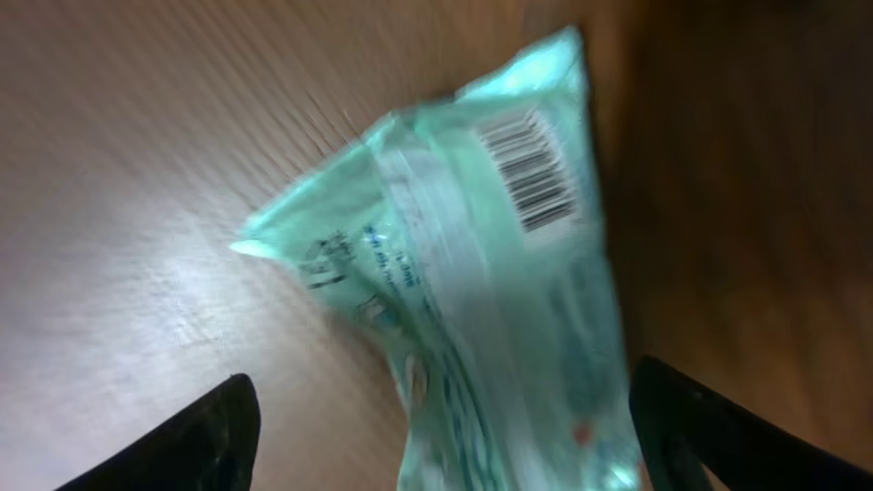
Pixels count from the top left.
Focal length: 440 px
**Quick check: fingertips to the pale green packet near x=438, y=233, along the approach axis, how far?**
31 mm.

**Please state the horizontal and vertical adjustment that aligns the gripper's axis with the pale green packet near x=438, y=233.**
Right 1 mm / up 27 mm.

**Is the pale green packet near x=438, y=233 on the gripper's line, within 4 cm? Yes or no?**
Yes

